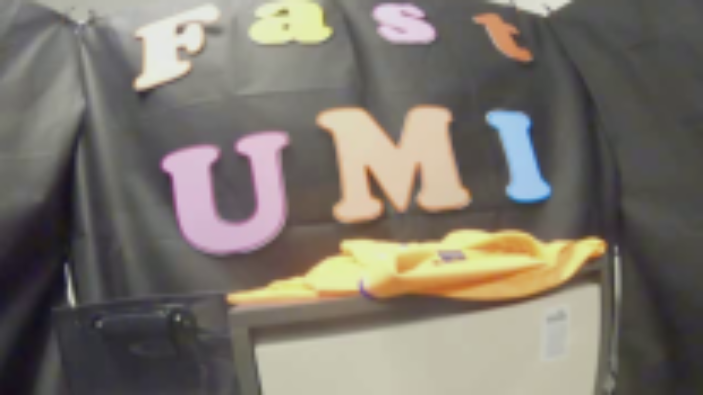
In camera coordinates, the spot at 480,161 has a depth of 34.7 inches.
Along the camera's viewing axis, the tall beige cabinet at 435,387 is 10.2 inches out.
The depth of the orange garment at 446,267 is 10.6 inches.
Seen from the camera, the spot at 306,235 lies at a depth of 31.2 inches.
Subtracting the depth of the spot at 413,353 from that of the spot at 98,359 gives 6.9 inches.
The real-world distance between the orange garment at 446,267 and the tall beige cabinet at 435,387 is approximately 4.6 inches.
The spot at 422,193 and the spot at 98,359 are 30.2 inches apart.
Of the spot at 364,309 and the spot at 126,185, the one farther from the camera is the spot at 126,185.
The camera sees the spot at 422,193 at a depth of 32.8 inches.
